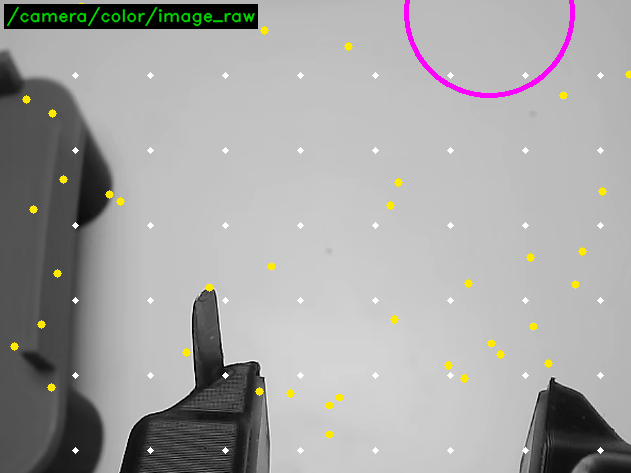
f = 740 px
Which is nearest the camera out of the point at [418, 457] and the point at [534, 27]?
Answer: the point at [418, 457]
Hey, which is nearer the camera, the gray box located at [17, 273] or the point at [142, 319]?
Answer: the gray box located at [17, 273]
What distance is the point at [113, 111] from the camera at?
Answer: 34.8 cm
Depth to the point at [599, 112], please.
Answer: 33.6 cm
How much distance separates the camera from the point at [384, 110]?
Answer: 34.0 cm
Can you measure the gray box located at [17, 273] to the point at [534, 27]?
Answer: 28.1 cm
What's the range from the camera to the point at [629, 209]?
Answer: 31.2 cm
